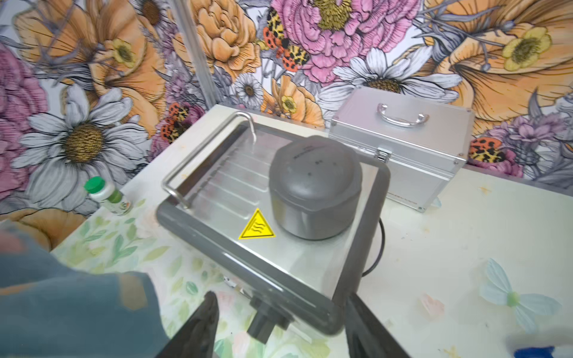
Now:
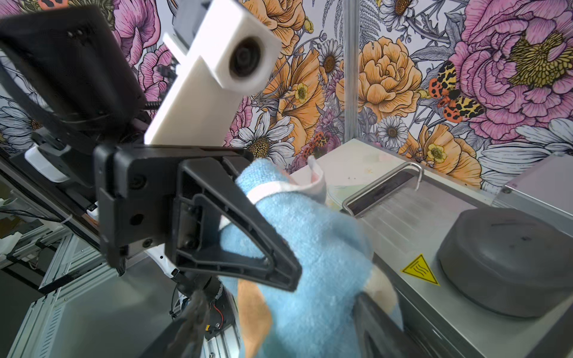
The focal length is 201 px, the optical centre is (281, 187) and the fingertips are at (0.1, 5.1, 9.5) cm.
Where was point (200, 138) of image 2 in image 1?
out of view
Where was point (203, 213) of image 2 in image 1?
out of view
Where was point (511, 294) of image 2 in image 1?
[319, 220]
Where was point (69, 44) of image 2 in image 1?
out of view
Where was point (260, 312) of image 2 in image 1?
out of view
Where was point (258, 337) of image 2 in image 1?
out of view
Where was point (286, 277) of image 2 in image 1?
out of view
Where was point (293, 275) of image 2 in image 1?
out of view
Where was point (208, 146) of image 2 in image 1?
out of view
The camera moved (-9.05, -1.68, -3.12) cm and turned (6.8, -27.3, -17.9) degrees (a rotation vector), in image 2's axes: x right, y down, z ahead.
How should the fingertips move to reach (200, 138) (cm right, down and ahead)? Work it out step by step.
Same point in image 1: out of view, so can't triangulate
Estimated depth: about 12.9 cm
Right of the camera: about -5.2 cm
Down from the camera: about -2.9 cm
From the fingertips = (right, down, depth) - fingertips = (-5.2, -2.9, 12.9) - (0.1, 5.1, 9.5) = (-5.3, -8.0, 3.4) cm
Is that point where the fingertips would close? no
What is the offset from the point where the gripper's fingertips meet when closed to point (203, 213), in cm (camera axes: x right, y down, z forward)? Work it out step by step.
Same point in image 1: out of view, so can't triangulate
Estimated depth: about 11.9 cm
Right of the camera = (x - centre x) * depth / focal length = (203 - 281) * 11.9 / 201 = -4.6 cm
Down from the camera = (y - centre y) * depth / focal length = (213 - 187) * 11.9 / 201 = 1.5 cm
From the fingertips = (right, down, depth) - fingertips = (-4.6, 1.5, 11.9) - (0.1, 5.1, 9.5) = (-4.7, -3.6, 2.4) cm
Is that point where the fingertips would close? no
